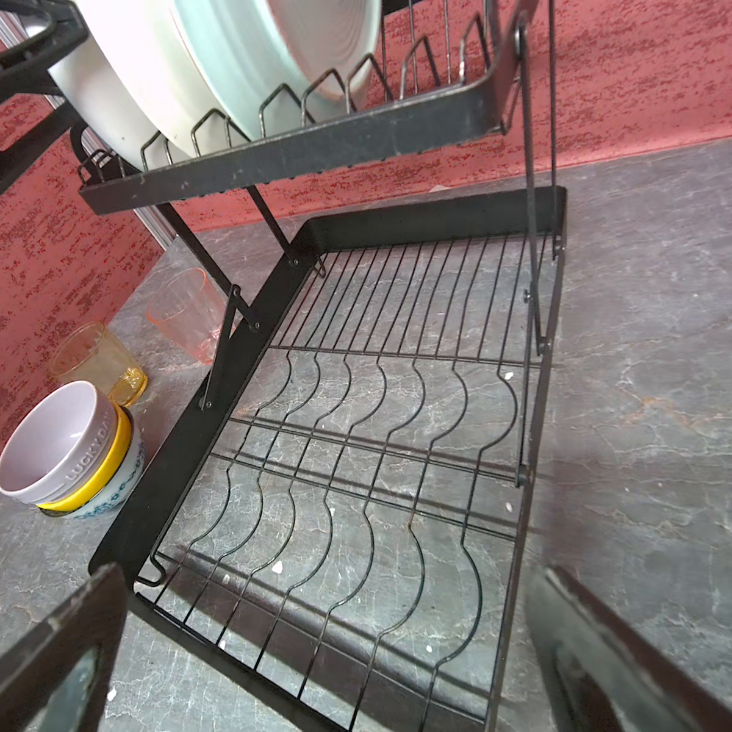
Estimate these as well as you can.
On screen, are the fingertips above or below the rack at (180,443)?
below
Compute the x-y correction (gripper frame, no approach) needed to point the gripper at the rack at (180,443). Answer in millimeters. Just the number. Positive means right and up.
[-124, -147]
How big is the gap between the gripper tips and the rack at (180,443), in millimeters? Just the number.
307
